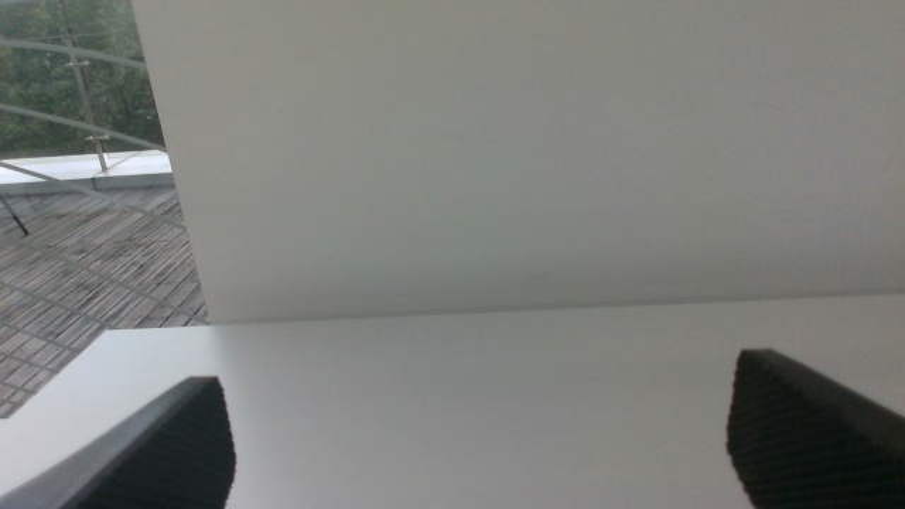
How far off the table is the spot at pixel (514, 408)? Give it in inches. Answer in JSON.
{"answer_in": 0.0}
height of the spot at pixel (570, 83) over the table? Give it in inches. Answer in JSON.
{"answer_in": 7.7}
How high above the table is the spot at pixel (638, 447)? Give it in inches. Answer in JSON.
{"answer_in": 0.0}
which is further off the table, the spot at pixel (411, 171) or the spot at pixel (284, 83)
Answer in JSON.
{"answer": "spot at pixel (284, 83)"}
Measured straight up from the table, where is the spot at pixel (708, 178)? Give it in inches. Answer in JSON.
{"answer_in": 4.0}
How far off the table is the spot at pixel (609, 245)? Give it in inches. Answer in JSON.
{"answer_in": 1.5}
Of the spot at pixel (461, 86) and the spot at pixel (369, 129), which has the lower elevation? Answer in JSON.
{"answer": "spot at pixel (369, 129)"}
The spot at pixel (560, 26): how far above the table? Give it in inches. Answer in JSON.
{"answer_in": 9.6}
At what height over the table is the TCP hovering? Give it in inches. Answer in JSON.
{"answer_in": 8.0}
